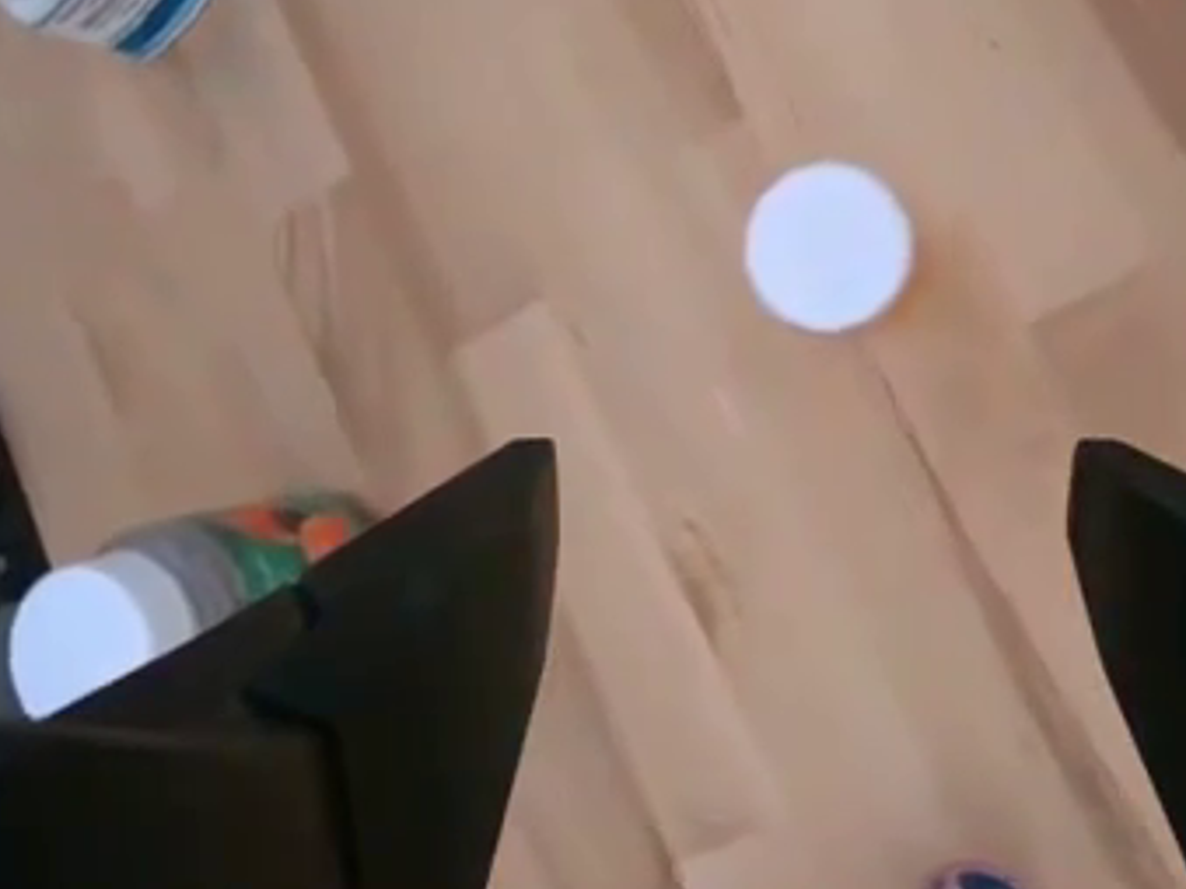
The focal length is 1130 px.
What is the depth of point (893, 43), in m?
0.366
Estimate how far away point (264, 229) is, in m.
0.431
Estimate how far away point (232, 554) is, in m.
0.337
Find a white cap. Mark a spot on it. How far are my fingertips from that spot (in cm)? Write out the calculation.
Where the fingertips would meet: pixel (826, 481), depth ≈ 10.9 cm
White cap: pixel (103, 617), depth ≈ 30.3 cm
Forward = object depth - fingertip depth = 30.3 - 10.9 = 19.4 cm
Right of the fingertips ≈ -17.7 cm
Down from the fingertips ≈ 7.0 cm
Distance = √(forward² + right² + down²) = √(19.4² + (-17.7)² + 7.0²) = 27.2 cm
